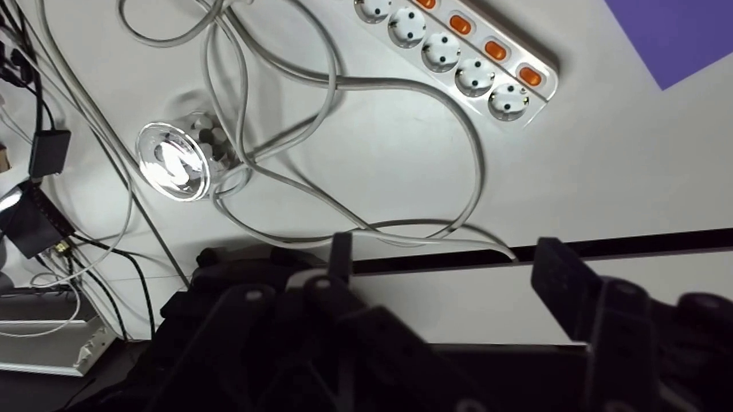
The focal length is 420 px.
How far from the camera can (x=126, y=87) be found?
0.63 meters

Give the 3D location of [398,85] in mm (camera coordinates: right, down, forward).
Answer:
(33, -141, 481)

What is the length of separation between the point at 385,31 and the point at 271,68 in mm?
167

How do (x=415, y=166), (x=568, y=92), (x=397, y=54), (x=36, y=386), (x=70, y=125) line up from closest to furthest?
1. (x=568, y=92)
2. (x=397, y=54)
3. (x=415, y=166)
4. (x=70, y=125)
5. (x=36, y=386)

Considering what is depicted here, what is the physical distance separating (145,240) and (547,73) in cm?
73.9

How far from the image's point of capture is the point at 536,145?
1.552 feet

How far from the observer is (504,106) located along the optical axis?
1.455 ft

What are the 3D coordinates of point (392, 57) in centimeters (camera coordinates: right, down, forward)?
(2.6, -17.0, 47.4)

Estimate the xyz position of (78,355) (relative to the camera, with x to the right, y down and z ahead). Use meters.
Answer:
(-0.686, 0.349, 0.993)

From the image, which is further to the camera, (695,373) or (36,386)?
(36,386)

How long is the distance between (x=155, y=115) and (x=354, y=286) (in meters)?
0.40

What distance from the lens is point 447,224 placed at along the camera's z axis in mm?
562

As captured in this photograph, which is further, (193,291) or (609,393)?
(193,291)

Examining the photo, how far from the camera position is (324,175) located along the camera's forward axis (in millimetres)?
586

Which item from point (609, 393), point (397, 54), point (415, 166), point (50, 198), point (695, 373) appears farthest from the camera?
point (50, 198)

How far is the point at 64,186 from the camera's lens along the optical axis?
799mm

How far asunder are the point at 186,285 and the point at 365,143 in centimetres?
51.2

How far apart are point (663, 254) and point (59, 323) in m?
1.30

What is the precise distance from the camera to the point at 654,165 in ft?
1.46

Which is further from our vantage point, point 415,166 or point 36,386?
point 36,386

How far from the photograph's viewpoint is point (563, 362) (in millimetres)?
94

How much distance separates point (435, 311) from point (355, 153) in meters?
0.28

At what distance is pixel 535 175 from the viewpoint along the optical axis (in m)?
0.49
